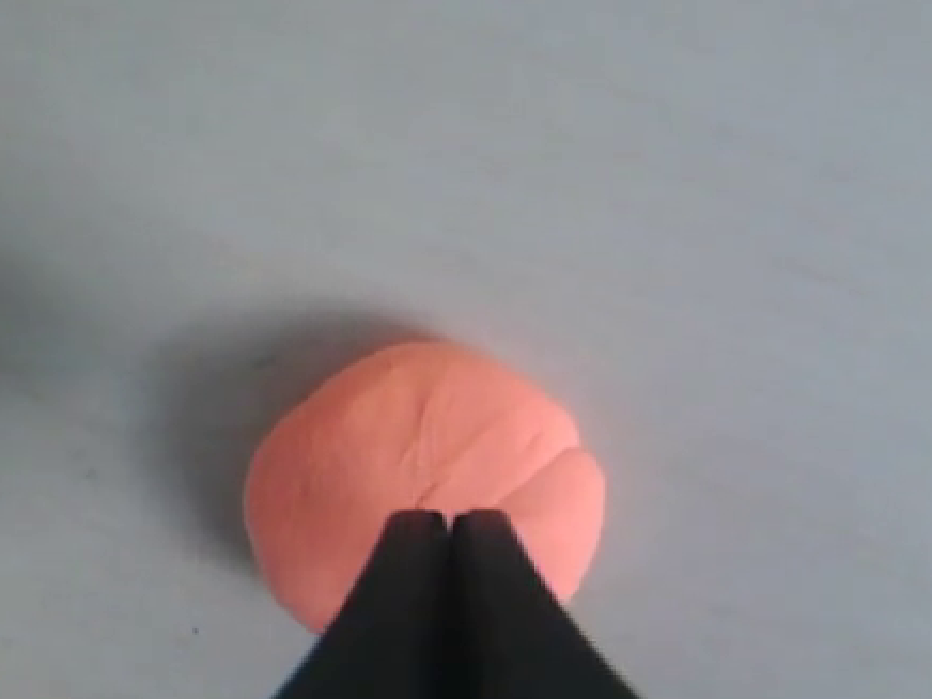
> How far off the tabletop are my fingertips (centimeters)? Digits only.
4.2
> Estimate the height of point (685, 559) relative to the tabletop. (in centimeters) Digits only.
0.0
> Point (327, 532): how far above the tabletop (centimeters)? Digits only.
1.6
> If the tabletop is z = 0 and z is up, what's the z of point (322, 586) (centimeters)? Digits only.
1.6
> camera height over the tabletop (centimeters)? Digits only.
15.3
